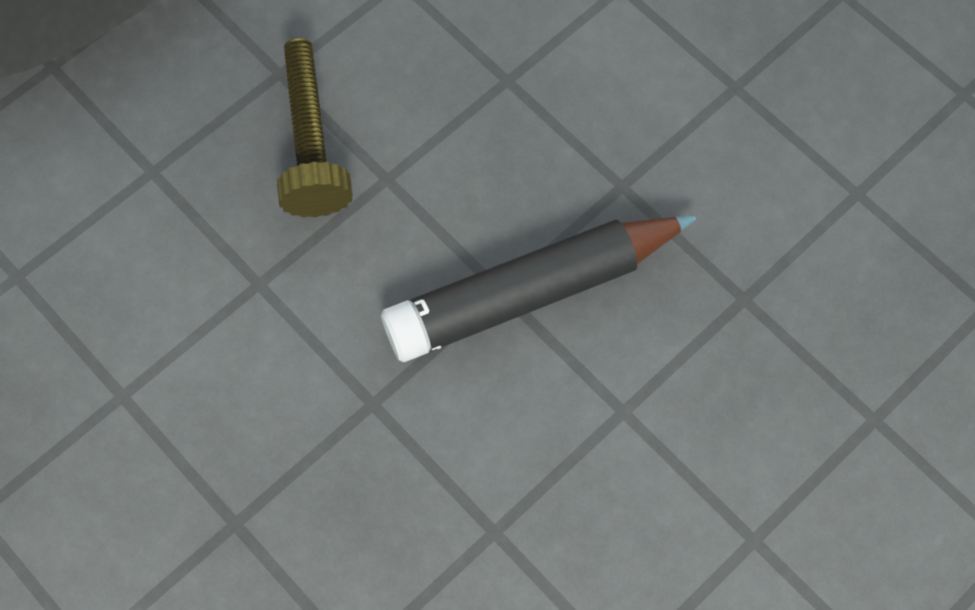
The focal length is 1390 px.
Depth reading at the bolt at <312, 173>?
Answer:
I'd say 35.2 cm.
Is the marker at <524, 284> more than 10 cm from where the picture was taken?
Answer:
yes
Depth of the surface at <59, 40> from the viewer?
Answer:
I'd say 36.8 cm.
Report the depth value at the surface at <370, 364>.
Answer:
Roughly 35.4 cm.
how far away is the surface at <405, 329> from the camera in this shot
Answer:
34.2 cm from the camera.
